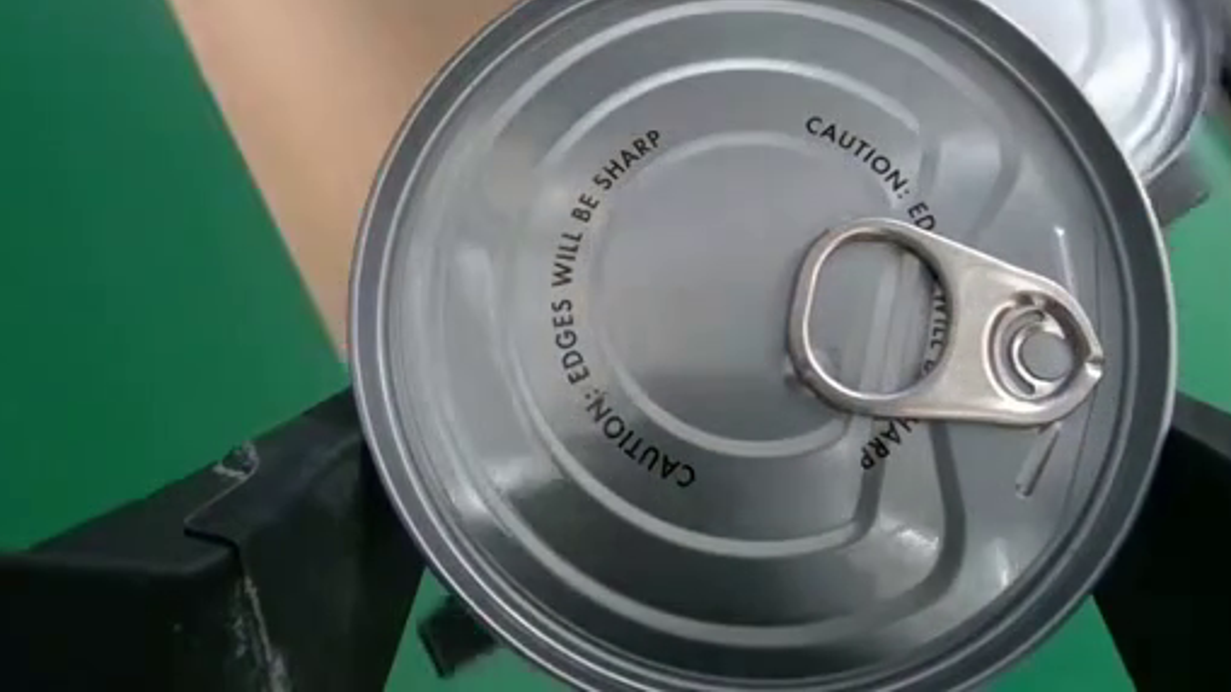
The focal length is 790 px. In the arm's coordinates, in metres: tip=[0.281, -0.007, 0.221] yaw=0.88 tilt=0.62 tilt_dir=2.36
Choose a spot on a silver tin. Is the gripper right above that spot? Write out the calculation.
Silver tin: at (763, 306)
Spot straight below the gripper: (760, 391)
Gap right in the picture ≈ -0.004 m
Gap up in the picture ≈ 0.005 m
Picture right, in the arm's axes = (cos(yaw), sin(yaw)) = (cos(0.88), sin(0.88)) = (0.637, 0.771)
Picture up, in the arm's axes = (-sin(yaw), cos(yaw)) = (-0.771, 0.637)
Move = gap right × picture right + gap up × picture up = -0.004 × (0.637, 0.771) + 0.005 × (-0.771, 0.637) = (-0.006, 0.000) m
New position = tip + move = (0.281, -0.007) + (-0.006, 0.000) = (0.275, -0.007) m
Length of the move = √((-0.006)² + 0.000²) = 0.006 m
Lined up (within 0.02 m)? 0.006 < 0.02, so yes
